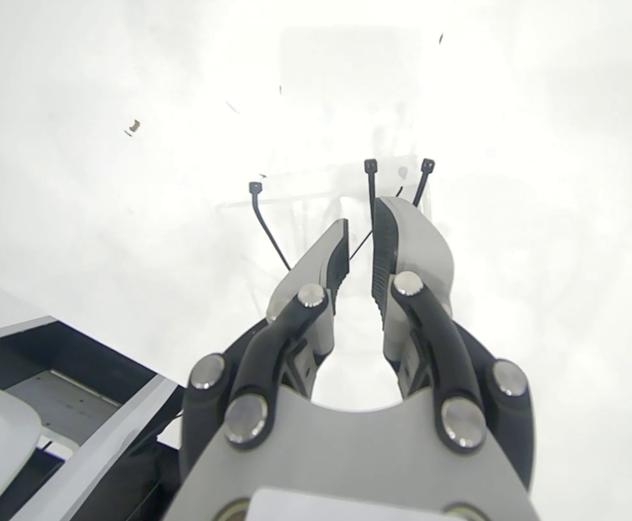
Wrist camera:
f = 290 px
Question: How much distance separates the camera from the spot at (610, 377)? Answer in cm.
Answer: 17.2 centimetres

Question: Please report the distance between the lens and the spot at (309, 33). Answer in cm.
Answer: 11.6 centimetres

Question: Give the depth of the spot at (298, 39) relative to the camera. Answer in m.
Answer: 0.118 metres

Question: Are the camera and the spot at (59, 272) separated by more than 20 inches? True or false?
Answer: False

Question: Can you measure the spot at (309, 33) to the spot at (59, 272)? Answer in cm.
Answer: 25.6 centimetres

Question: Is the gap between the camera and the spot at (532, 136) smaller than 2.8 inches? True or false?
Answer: False

